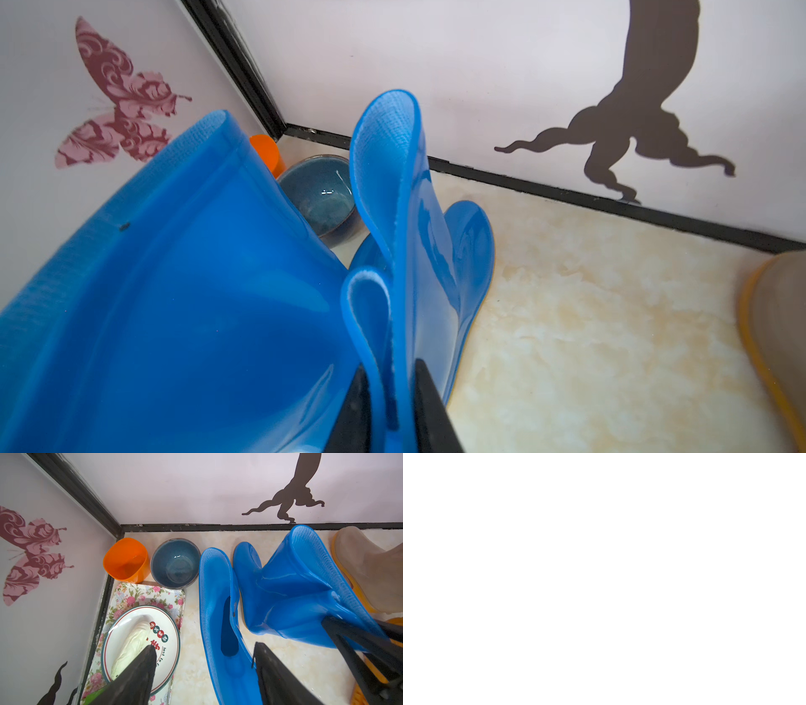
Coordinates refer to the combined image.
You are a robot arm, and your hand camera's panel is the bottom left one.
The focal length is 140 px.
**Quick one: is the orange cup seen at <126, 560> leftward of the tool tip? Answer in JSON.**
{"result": true}

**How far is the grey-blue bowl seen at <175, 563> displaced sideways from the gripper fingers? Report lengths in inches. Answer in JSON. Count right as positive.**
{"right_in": -3.2}

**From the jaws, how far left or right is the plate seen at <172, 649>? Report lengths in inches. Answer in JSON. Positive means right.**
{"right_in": -3.1}

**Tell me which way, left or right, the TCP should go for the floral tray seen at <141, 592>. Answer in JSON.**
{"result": "left"}

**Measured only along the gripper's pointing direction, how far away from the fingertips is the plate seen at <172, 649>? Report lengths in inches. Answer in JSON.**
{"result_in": 7.0}

